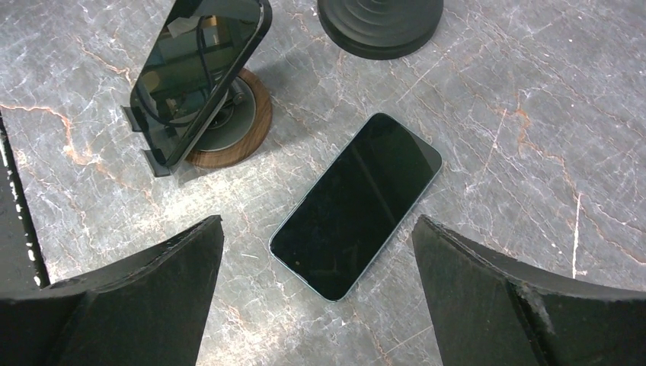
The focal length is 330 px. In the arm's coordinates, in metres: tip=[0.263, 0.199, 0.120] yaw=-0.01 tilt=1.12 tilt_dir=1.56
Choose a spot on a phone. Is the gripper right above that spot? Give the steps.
Phone: pixel (335, 232)
Where the gripper would land: (317, 237)
Gap right in the picture ≈ 0.014 m
Gap up in the picture ≈ 0.003 m
Picture right, in the arm's axes = (cos(yaw), sin(yaw)) = (cos(-0.01), sin(-0.01)) = (1.000, -0.010)
Picture up, in the arm's axes = (-sin(yaw), cos(yaw)) = (0.010, 1.000)
Move = gap right * picture right + gap up * picture up = 0.014 * (1.000, -0.010) + 0.003 * (0.010, 1.000) = (0.014, 0.003) m
Target = tip + move = (0.263, 0.199) + (0.014, 0.003) = (0.277, 0.202) m
Length of the move = sqrt(0.014^2 + 0.003^2) = 0.014 m
Lined up (within 0.02 m)? 0.014 < 0.02, so yes
